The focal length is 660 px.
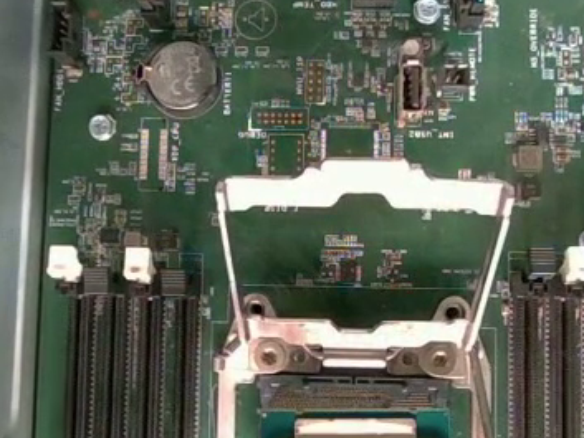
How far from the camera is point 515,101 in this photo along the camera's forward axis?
187mm

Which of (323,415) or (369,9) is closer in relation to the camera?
(323,415)

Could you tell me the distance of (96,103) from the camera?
0.195 metres

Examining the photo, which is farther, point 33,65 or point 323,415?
point 33,65

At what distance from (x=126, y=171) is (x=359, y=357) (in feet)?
0.281

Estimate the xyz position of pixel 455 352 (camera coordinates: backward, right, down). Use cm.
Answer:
(-17.6, 4.4, 3.6)

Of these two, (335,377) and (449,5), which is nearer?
(335,377)

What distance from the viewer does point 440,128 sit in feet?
0.616

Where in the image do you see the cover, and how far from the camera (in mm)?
(363, 187), 132 mm

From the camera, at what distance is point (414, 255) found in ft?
0.608

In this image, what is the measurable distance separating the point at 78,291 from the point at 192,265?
32 mm

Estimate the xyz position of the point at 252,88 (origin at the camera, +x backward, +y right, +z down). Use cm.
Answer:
(-19.2, -1.1, -3.8)

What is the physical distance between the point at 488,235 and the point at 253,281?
0.223 ft

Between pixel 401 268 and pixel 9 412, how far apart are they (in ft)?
0.377

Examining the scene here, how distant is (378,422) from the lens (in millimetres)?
153

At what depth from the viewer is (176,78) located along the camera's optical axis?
0.189m

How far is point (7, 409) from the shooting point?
0.586ft

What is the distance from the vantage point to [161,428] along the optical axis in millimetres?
183

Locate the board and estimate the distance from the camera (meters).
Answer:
(278, 68), 0.192 meters
